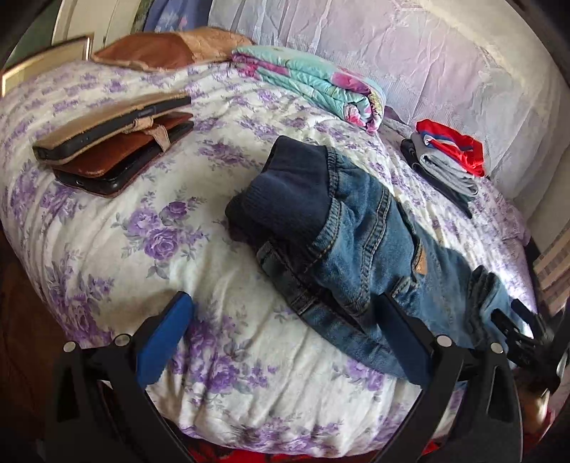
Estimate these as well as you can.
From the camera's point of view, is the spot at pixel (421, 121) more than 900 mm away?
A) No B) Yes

A) No

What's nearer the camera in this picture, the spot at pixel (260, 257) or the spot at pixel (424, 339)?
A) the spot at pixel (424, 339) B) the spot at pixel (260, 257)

A) the spot at pixel (424, 339)

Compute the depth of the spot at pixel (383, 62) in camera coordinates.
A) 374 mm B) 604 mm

B) 604 mm

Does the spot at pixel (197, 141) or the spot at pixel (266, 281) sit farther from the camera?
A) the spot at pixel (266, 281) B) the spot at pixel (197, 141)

B) the spot at pixel (197, 141)

